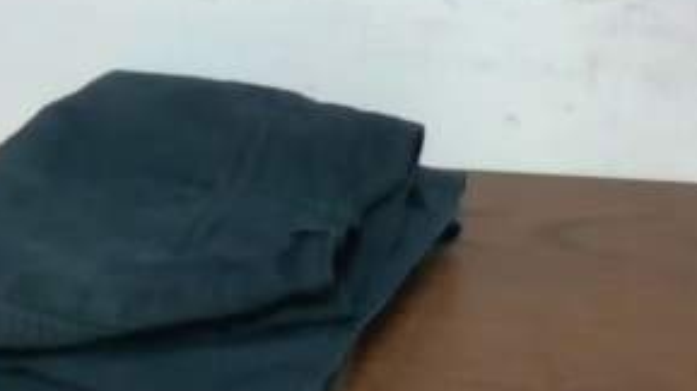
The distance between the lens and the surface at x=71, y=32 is 619mm.
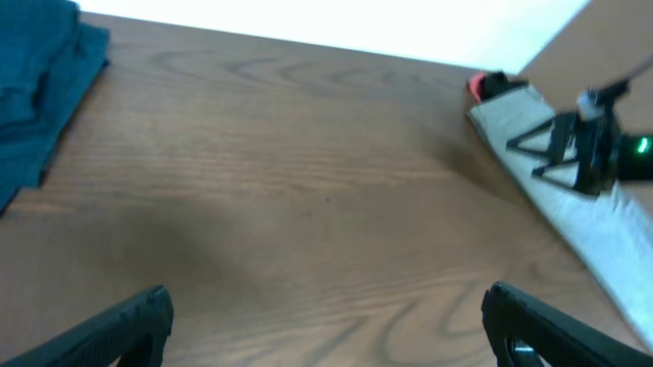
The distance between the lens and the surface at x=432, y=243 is 497mm.
